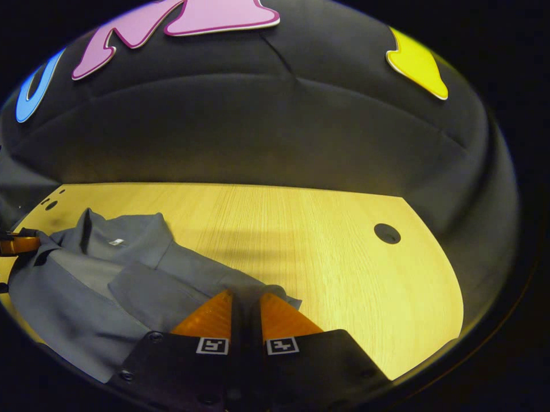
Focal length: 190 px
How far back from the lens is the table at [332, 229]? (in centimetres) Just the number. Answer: 28.2
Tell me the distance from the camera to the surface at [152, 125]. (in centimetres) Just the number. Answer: 22.6
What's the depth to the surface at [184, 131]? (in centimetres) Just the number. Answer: 24.9
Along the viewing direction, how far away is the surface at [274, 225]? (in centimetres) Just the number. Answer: 27.7
